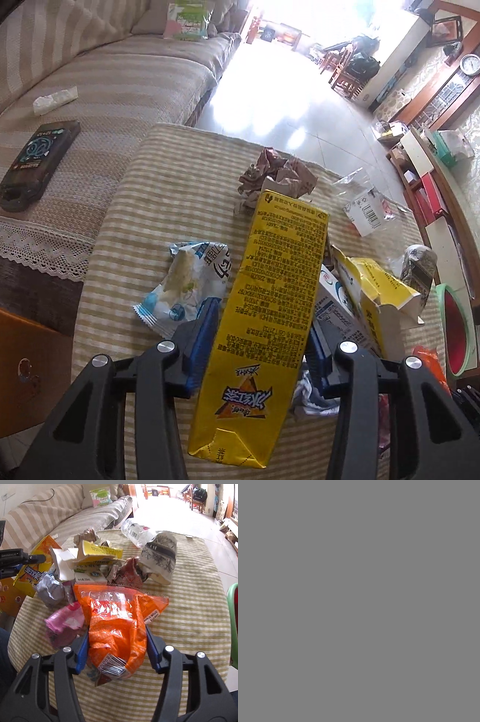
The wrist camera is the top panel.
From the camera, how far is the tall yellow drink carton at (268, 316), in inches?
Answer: The camera is 3.4 inches from the tall yellow drink carton at (268, 316).
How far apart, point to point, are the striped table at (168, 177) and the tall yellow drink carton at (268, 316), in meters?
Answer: That's roughly 0.208 meters.
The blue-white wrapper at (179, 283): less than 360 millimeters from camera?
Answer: yes
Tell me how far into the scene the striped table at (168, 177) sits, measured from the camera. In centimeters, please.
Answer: Somewhere near 24.3 centimeters.
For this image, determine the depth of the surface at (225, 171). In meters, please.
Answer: The surface at (225, 171) sits about 0.273 meters away.
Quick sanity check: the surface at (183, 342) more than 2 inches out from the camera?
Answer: yes
